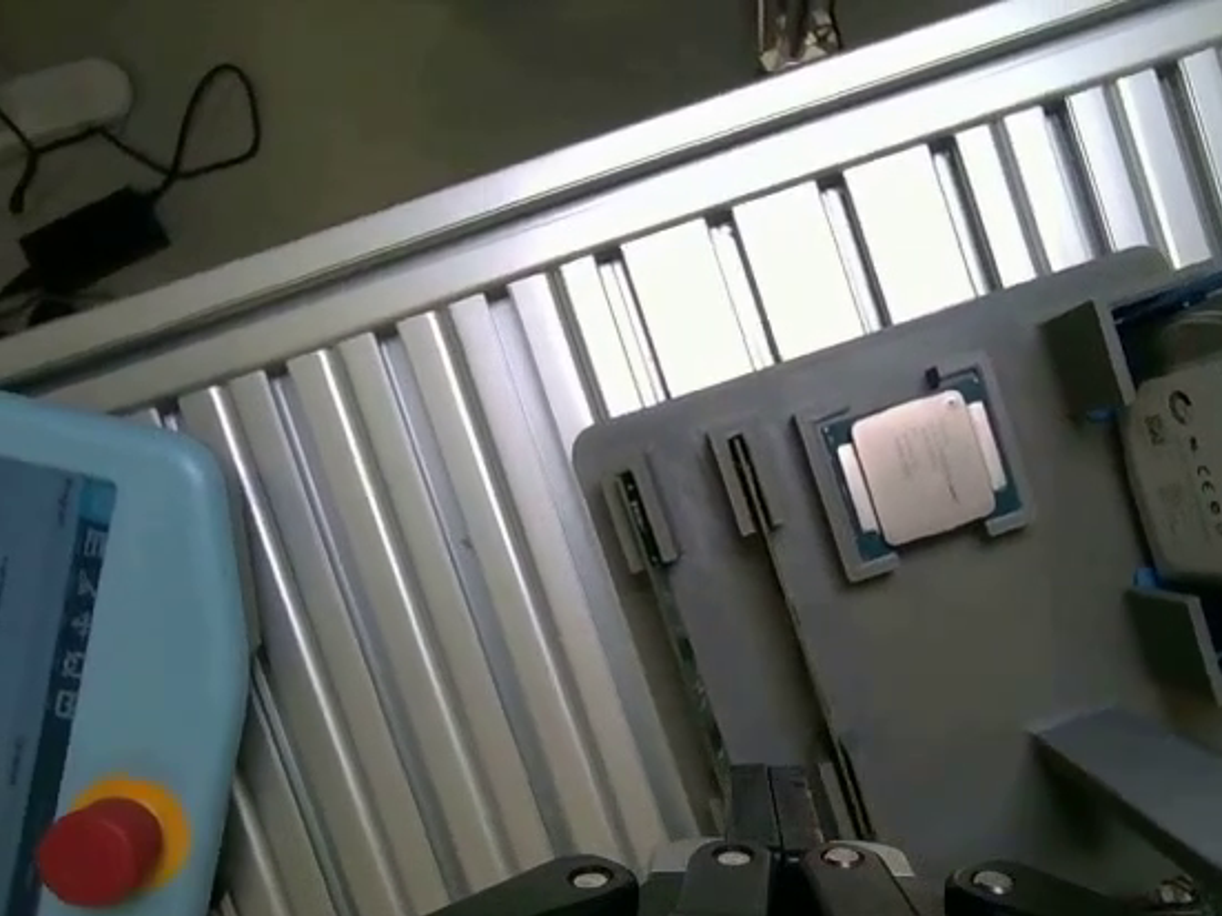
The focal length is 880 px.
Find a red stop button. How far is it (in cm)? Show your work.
Position in the image: (98, 855)
Edges: (64, 813), (139, 889)
Span in pixels = sqrt((139 - 64)**2 + (889 - 813)**2) = 107 px
True span ~ 3.0 cm
Depth = focal length * true span / span in pixels = 880 * 3.0 / 107 = 24.7 cm
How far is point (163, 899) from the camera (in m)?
0.270
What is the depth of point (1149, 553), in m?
0.291
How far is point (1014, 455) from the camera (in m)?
0.279
